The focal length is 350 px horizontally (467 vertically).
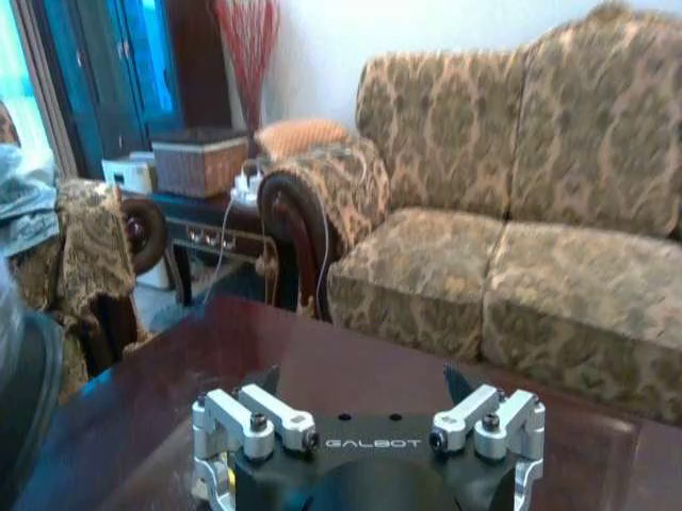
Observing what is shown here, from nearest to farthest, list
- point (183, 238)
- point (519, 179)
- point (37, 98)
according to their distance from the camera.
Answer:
point (519, 179) < point (183, 238) < point (37, 98)

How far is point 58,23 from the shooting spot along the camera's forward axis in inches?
103.17

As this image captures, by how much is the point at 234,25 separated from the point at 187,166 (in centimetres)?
81.9

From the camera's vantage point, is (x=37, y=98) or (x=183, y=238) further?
(x=37, y=98)

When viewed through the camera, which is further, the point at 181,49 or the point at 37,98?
the point at 37,98

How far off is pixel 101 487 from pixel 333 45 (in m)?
1.976

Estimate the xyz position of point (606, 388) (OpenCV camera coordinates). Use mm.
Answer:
(664, 238, 868)

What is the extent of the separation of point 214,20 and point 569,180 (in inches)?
87.89

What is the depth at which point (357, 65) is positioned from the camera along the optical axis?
1.992m

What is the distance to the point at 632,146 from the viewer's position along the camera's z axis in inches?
48.42

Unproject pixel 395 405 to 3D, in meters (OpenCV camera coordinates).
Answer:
(0.088, 0.182, 0.590)

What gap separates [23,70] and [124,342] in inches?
108.07

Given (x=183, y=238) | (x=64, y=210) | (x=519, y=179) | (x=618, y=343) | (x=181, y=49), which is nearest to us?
(x=618, y=343)

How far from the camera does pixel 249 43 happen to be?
2.144m

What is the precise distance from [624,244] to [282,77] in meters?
1.929

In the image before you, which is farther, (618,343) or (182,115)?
(182,115)

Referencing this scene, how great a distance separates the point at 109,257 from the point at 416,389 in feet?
3.189

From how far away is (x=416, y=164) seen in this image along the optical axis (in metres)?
1.602

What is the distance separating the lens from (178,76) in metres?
2.163

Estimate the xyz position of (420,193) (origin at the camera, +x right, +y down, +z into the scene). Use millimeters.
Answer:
(352, -240, 1601)

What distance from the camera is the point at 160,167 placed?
5.971 ft

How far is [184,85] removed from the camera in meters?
2.213

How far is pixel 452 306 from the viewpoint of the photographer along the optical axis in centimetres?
104.0
